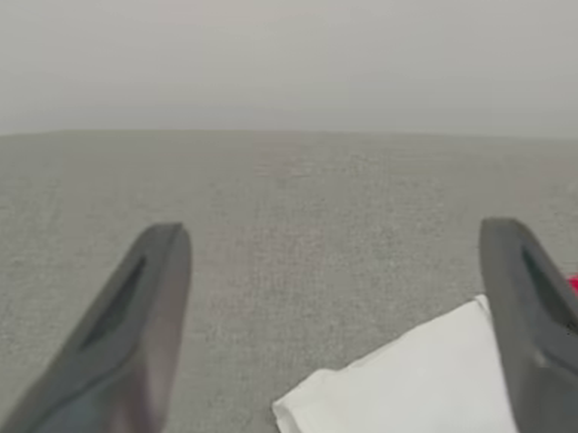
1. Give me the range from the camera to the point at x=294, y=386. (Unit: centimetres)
32.6
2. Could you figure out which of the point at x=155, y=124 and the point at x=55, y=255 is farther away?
point at x=155, y=124
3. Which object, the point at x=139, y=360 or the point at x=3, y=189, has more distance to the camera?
point at x=3, y=189
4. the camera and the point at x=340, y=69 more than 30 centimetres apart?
yes
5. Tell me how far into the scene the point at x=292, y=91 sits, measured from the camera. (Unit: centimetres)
62.8
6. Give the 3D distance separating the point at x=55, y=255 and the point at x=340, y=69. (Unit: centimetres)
30.7
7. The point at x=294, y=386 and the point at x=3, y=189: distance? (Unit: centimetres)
23.8
